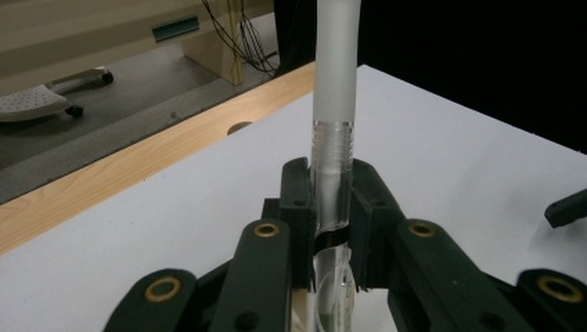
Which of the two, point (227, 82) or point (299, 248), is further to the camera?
point (227, 82)

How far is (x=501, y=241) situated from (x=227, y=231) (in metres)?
0.26

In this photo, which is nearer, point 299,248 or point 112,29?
point 299,248

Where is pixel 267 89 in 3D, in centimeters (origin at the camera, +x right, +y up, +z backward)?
(-4.2, 13.0, -51.2)

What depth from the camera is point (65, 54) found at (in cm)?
109.0

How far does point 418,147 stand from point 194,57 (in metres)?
1.84

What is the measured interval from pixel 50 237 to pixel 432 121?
459 millimetres

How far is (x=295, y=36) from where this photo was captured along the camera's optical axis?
1.36m

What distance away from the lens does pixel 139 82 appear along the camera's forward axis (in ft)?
5.64

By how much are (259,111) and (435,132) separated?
0.829 feet

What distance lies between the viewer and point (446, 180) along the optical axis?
33.0cm

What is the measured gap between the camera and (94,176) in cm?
36.3

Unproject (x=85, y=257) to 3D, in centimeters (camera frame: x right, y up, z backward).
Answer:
(-18.3, -8.2, -26.3)

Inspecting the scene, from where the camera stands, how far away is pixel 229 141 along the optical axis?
0.38 meters

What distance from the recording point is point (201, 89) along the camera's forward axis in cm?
166.1

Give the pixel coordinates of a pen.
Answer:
[335,104]

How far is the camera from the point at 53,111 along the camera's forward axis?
4.586ft

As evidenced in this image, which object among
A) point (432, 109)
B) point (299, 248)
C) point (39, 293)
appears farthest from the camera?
point (432, 109)
